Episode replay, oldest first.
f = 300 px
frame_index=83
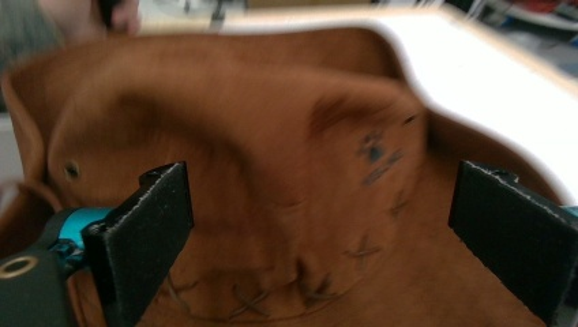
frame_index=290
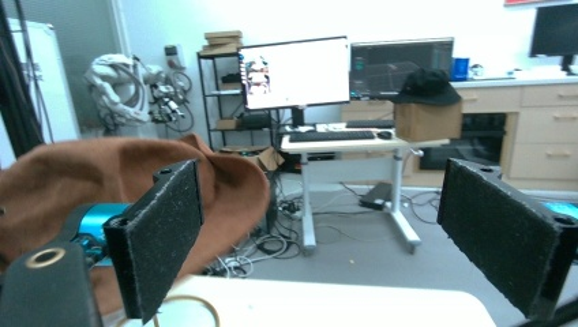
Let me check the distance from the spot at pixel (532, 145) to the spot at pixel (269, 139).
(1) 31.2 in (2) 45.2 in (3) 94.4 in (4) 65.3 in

(3) 94.4 in

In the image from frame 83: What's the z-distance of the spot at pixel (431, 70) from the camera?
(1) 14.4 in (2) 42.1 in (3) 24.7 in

(1) 14.4 in

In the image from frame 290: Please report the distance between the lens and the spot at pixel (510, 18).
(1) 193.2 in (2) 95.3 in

(2) 95.3 in

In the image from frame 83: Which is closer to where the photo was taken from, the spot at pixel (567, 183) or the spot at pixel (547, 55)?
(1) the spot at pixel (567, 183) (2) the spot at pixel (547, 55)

(1) the spot at pixel (567, 183)

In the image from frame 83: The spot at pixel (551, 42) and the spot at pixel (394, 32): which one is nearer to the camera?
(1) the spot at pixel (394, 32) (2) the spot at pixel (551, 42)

(1) the spot at pixel (394, 32)

